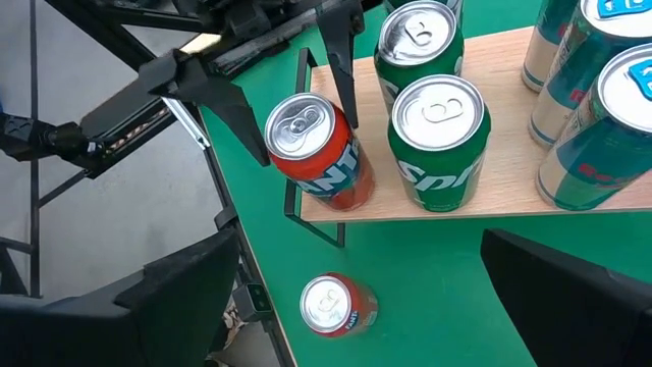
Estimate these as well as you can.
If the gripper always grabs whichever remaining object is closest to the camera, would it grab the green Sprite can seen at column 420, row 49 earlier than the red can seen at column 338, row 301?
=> yes
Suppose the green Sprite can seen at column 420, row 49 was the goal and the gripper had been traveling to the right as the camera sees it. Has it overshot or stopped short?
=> stopped short
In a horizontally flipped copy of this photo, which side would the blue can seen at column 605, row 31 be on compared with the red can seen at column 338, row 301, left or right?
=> left
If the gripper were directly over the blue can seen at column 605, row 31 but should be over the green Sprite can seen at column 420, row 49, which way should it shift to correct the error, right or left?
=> left
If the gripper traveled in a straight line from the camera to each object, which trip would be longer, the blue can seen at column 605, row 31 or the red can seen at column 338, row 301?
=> the red can
